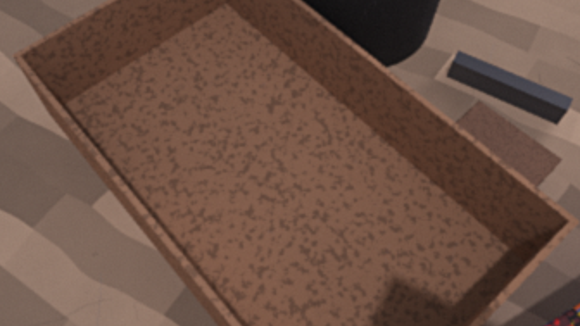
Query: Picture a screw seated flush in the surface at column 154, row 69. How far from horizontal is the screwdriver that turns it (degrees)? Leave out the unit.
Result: 90
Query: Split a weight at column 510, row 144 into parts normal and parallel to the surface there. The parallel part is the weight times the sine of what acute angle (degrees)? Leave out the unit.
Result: 0
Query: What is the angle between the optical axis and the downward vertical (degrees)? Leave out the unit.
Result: 29
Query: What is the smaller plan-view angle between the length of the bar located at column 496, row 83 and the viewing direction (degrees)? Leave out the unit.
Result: 60
